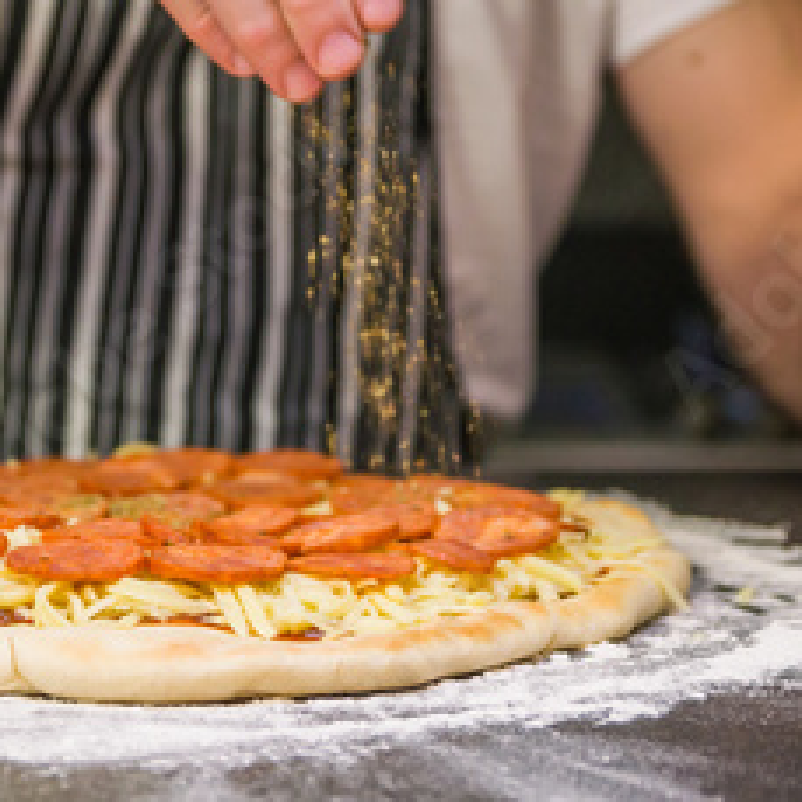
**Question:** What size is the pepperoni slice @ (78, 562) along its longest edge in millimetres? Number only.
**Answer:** 48

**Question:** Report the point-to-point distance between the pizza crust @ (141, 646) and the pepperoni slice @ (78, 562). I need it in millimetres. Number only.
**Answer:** 61

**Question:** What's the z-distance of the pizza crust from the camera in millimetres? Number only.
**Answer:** 912

